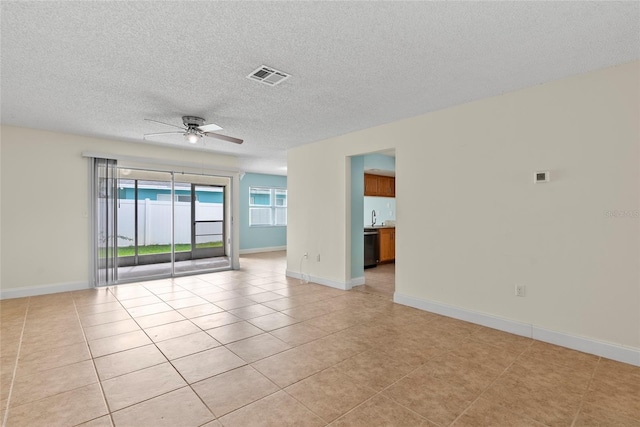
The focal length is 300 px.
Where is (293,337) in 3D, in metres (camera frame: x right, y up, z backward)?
(-0.28, -1.29, -3.14)

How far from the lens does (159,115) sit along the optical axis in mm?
4082

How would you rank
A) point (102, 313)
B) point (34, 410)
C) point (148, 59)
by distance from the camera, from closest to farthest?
point (34, 410), point (148, 59), point (102, 313)

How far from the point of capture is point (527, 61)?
2.62m

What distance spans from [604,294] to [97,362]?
454 cm

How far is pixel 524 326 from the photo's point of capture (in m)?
3.17

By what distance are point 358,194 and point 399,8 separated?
11.7 feet

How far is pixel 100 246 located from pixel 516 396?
6.15 metres

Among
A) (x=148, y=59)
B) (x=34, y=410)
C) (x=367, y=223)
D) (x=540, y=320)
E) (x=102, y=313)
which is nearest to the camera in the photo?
(x=34, y=410)

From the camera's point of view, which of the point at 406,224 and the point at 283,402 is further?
the point at 406,224

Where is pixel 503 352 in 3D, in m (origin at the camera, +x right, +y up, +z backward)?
(1.70, -1.29, -2.80)

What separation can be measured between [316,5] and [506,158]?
261 cm

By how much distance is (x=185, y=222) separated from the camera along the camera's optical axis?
24.3ft

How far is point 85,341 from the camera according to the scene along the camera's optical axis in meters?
3.05

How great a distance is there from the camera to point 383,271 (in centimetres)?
664

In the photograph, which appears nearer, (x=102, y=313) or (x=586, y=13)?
(x=586, y=13)

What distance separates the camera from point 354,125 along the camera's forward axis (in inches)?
180

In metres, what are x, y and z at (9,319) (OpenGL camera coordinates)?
(-3.78, -1.29, -3.68)

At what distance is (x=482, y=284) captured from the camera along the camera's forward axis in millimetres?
3506

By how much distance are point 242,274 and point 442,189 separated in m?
4.43

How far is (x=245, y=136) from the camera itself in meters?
5.22

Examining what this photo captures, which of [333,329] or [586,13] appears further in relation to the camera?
[333,329]

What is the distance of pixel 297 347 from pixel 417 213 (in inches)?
93.0
